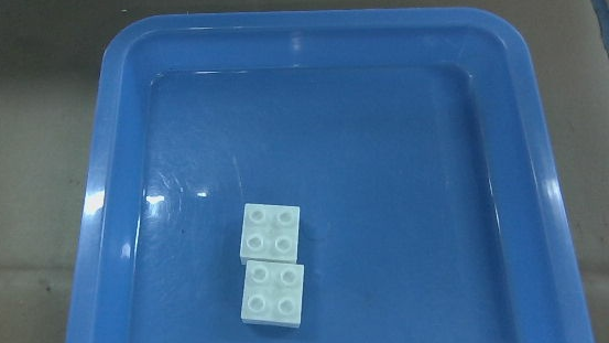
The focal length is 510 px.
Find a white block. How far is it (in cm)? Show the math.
Pixel: (272, 299)
Endpoints: (270, 324), (275, 262)
Size in pixels = √((275 − 270)² + (324 − 262)²) = 62 px
Physical size ≈ 3.3 cm
Depth = focal length × physical size ÷ size in pixels = 510 × 3.3 ÷ 62 = 27.1 cm
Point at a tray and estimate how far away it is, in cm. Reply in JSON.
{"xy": [392, 122], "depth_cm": 33.1}
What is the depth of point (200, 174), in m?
0.32
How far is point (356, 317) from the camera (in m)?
0.29
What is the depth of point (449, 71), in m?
0.34
